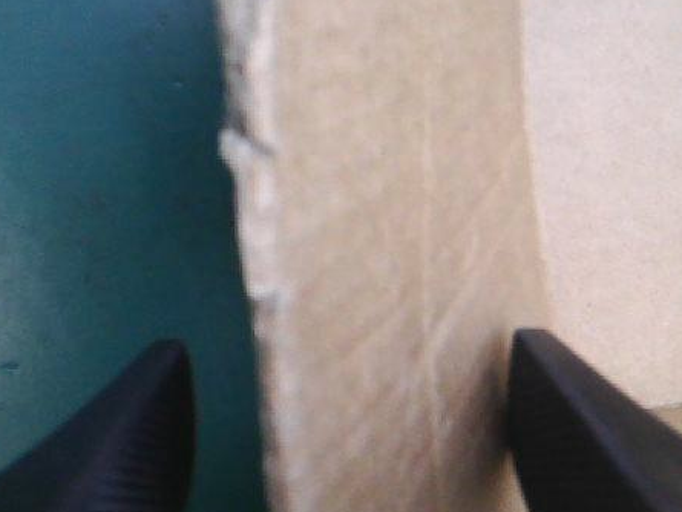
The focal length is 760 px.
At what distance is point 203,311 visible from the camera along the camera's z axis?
7.18 inches

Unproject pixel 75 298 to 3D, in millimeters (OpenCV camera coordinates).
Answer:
(-61, 9, 177)

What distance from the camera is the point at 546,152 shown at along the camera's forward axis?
0.18 metres

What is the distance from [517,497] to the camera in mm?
139

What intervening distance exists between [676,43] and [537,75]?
0.03 metres

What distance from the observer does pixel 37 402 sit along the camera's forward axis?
18.3 centimetres

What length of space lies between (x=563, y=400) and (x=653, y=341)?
0.380ft

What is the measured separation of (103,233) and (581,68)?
0.12m

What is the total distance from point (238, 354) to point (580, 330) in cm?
8.6

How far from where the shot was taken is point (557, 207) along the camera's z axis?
0.601 ft

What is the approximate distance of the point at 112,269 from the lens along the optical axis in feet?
0.58

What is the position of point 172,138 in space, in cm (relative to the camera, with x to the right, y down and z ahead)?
(-3.8, -2.6, 16.9)

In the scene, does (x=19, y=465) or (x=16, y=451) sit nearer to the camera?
(x=19, y=465)

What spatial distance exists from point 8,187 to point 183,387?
0.267 ft

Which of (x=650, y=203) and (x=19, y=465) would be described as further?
(x=650, y=203)

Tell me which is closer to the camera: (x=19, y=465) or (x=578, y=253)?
(x=19, y=465)

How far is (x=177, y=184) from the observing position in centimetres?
17.2

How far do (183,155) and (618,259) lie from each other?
109 millimetres

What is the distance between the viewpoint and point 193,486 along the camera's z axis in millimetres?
196

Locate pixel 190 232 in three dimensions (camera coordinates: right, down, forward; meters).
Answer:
(-0.035, -0.006, 0.176)

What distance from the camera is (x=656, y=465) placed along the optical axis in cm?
8.1
